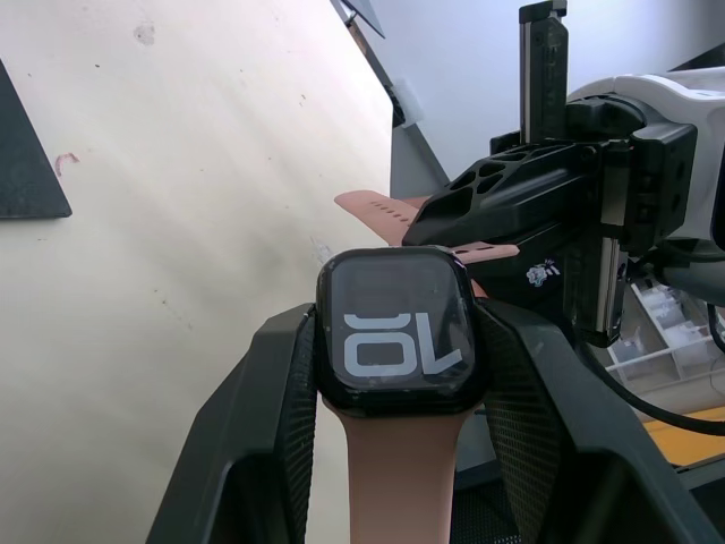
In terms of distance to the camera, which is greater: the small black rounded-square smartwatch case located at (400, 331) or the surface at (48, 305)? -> the surface at (48, 305)
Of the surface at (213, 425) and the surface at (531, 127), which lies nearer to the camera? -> the surface at (213, 425)
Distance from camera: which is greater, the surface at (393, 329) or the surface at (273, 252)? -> the surface at (273, 252)
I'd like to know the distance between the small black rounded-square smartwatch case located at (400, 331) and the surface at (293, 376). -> 2.5 centimeters
